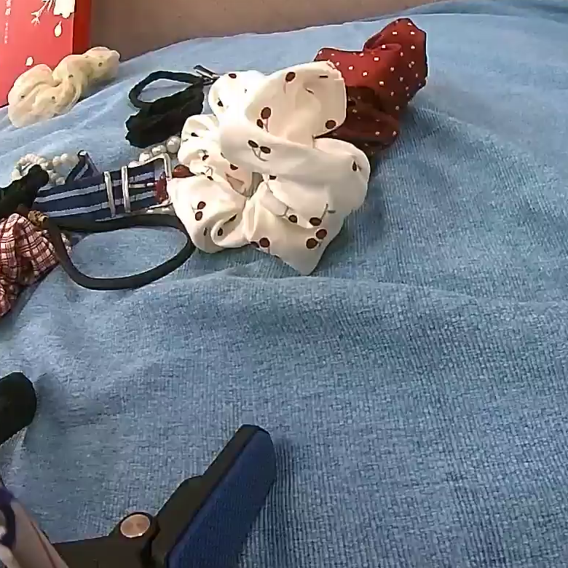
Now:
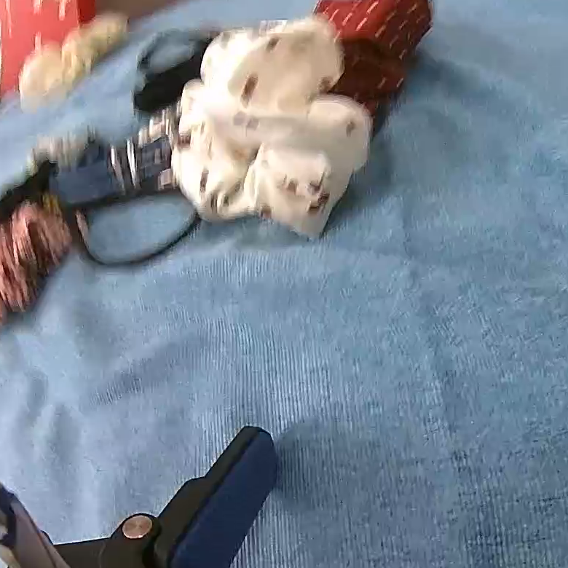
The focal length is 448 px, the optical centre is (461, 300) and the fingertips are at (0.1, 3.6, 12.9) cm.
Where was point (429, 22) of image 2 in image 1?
[424, 79]
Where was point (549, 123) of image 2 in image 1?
[533, 177]
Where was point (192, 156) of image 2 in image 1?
[189, 184]
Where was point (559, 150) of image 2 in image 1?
[543, 200]
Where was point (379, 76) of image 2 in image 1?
[375, 126]
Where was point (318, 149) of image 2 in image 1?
[323, 183]
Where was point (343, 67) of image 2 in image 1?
[346, 112]
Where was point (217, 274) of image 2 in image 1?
[209, 298]
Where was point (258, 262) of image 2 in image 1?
[253, 287]
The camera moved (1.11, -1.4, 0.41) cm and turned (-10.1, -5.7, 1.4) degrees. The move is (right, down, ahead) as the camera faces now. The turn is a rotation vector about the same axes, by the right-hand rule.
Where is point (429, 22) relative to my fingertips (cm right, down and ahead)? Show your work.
Same point in image 1: (424, 79)
Lens distortion: too large to triangulate
Estimated depth ≈ 16.1 cm
Right of the camera ≈ -1.3 cm
Down from the camera ≈ -11.6 cm
Offset = (right, down, depth) − fingertips = (-1.3, -11.6, 16.1) − (0.1, 3.6, 12.9) = (-1.4, -15.2, 3.2) cm
Would closing now pinch that exact spot? no
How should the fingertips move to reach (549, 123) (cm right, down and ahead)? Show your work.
Same point in image 1: (533, 177)
Lens distortion: too large to triangulate
Estimated depth ≈ 15.4 cm
Right of the camera ≈ 3.2 cm
Down from the camera ≈ -6.5 cm
Offset = (right, down, depth) − fingertips = (3.2, -6.5, 15.4) − (0.1, 3.6, 12.9) = (3.1, -10.1, 2.5) cm
Would closing now pinch that exact spot? no
